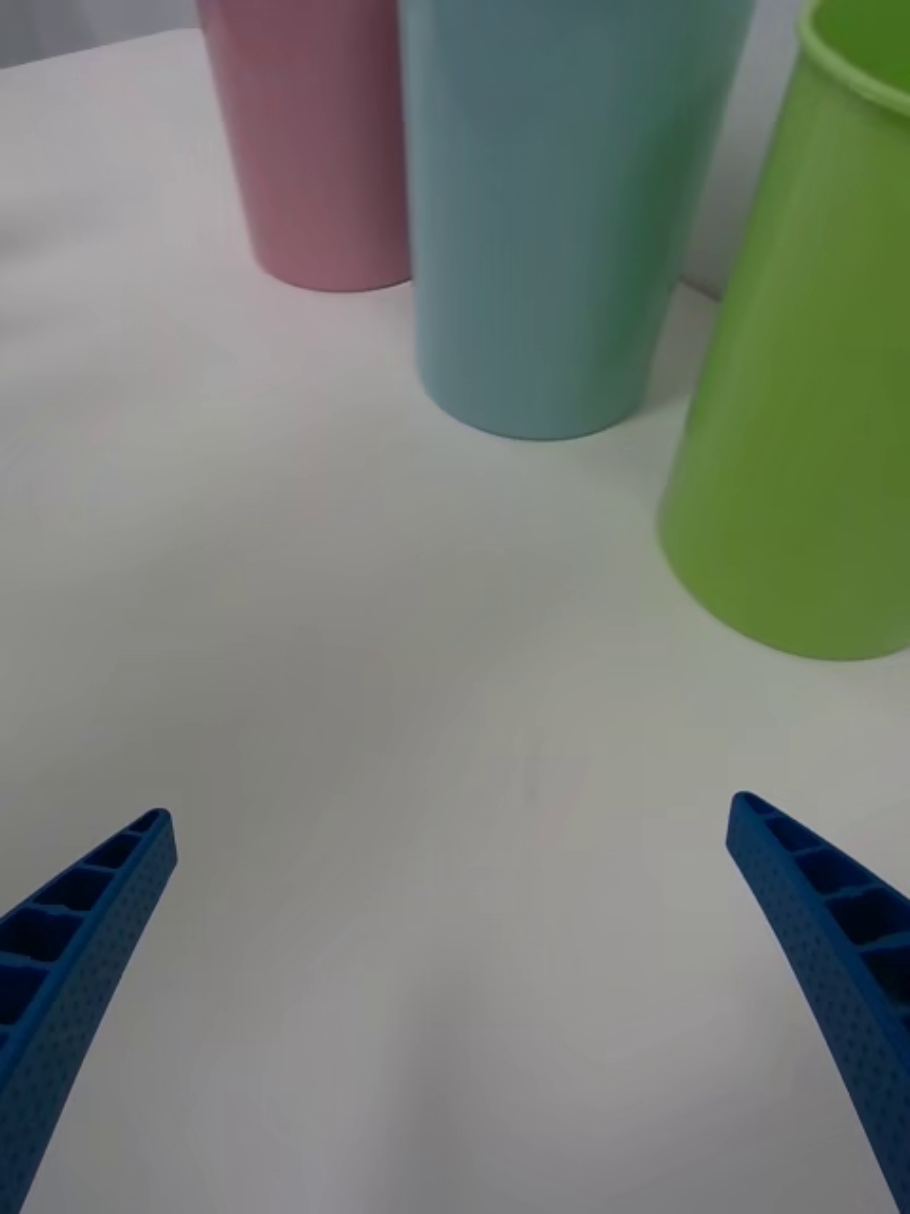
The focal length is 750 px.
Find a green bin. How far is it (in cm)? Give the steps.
Location: (791, 478)
Edge pixels: (784, 101), (784, 649)
Size in pixels = 649 - 101 = 548 px
Actual size ≈ 22.2 cm
Distance from the camera = focal length · actual size / size in pixels = 750 · 22.2 / 548 = 30.4 cm
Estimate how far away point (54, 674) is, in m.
0.34
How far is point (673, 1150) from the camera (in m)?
0.24
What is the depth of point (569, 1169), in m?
0.24
